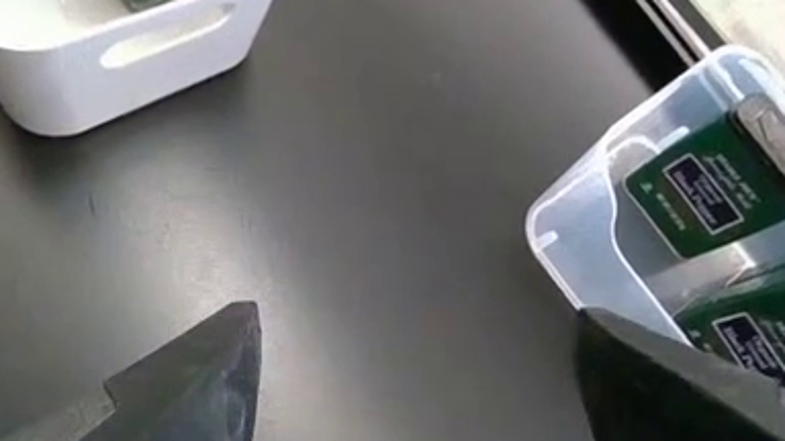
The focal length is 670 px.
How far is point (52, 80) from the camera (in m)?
0.249
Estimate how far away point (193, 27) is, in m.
0.286
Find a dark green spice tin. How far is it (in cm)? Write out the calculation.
Pixel: (741, 174)
Edges: (697, 132), (757, 228)
Span in the image = √((757 - 697)² + (228 - 132)²) = 113 px
Real span ≈ 5.6 cm
Distance = focal length × real span / span in the image = 670 × 5.6 / 113 = 33.2 cm
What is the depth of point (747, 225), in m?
0.327
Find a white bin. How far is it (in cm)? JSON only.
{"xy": [80, 60], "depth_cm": 24.5}
